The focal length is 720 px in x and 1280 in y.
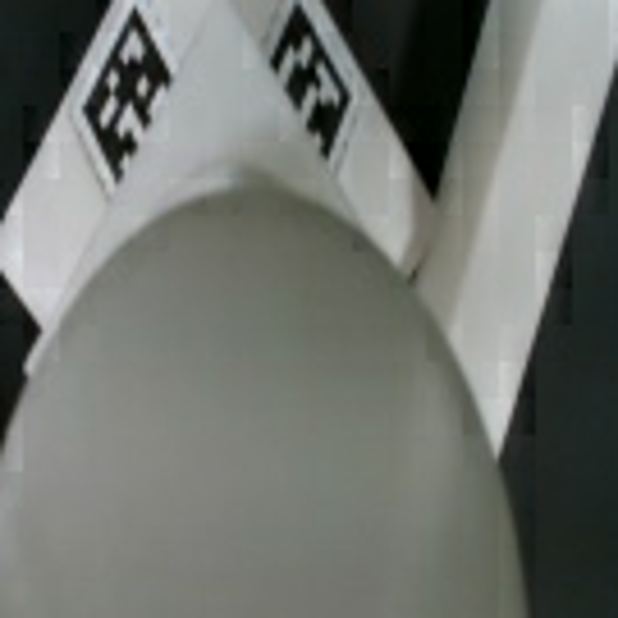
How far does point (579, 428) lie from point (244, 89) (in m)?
0.13

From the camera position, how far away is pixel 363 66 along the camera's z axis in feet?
0.65

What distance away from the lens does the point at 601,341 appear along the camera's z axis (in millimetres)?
224

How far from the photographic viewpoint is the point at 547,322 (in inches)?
8.66

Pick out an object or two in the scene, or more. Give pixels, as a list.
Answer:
- bulb (258, 487)

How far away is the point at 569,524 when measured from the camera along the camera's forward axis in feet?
0.76

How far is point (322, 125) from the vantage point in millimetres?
188

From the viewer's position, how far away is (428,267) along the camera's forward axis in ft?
0.67

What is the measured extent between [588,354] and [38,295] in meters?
0.16

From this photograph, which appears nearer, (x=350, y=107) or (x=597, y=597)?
(x=350, y=107)

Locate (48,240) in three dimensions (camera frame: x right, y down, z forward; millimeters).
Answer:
(-68, -10, 185)

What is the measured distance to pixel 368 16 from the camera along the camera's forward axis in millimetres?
197

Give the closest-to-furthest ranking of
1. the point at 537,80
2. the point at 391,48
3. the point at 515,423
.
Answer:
the point at 537,80, the point at 391,48, the point at 515,423

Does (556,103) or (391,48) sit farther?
(391,48)

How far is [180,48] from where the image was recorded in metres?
0.18

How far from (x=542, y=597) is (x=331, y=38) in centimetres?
12.4

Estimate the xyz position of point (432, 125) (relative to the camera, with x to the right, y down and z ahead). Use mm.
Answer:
(34, -29, 204)

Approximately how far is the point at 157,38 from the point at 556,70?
96 millimetres
